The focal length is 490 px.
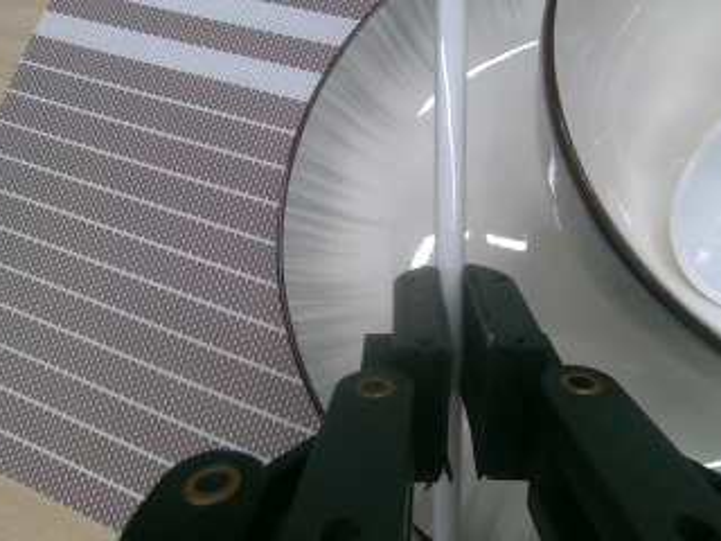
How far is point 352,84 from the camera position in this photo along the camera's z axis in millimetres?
139

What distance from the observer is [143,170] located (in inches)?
7.16

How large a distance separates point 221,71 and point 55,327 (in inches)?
4.23

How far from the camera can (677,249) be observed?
0.110 metres

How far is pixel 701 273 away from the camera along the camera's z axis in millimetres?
108

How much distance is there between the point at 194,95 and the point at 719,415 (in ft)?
0.631

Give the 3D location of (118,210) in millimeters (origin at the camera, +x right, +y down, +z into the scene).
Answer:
(-85, -21, 181)

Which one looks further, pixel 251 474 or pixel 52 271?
pixel 52 271

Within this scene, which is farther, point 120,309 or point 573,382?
point 120,309

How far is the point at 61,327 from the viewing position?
0.585 feet

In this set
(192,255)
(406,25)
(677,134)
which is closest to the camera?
(677,134)

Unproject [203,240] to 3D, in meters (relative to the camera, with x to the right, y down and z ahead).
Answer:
(-0.052, -0.010, 0.171)

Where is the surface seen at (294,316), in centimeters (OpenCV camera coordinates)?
(-1.6, 1.2, 12.5)

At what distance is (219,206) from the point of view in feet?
0.563

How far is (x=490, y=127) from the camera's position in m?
0.146

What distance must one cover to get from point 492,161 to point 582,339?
5.8cm

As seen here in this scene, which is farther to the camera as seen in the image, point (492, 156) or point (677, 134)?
point (492, 156)

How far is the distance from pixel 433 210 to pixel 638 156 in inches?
2.26

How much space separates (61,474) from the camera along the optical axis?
6.64 inches

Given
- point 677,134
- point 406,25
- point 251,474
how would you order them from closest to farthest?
point 251,474 → point 677,134 → point 406,25

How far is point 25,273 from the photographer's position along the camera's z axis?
0.610 ft

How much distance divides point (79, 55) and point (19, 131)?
0.037 metres

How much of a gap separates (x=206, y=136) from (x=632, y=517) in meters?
0.171
